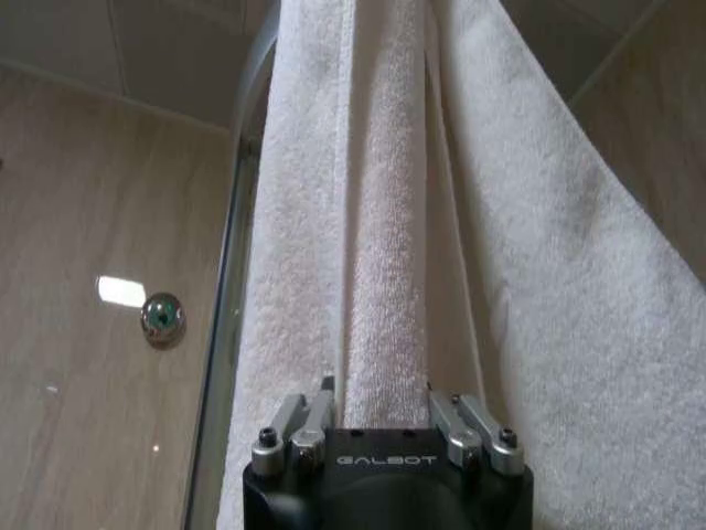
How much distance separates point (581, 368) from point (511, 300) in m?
0.046

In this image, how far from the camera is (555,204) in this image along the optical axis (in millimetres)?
212

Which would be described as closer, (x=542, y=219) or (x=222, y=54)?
(x=542, y=219)

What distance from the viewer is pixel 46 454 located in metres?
0.667

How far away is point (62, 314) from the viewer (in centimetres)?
75.1

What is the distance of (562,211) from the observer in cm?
21.0

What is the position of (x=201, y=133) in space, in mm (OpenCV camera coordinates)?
(-448, -294, 1017)

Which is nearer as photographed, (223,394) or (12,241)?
(223,394)

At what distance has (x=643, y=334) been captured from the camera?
6.87 inches

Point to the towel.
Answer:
(381, 221)

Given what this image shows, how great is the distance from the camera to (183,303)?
83.7 centimetres

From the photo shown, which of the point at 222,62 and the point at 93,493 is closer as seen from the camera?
the point at 93,493

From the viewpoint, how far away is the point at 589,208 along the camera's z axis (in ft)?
0.681

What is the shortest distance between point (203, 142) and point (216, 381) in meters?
0.749

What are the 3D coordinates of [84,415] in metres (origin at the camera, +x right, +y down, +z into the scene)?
(-0.543, 0.214, 0.705)

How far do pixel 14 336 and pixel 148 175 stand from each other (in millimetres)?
379

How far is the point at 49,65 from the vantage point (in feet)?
3.009

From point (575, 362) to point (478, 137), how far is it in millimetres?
131
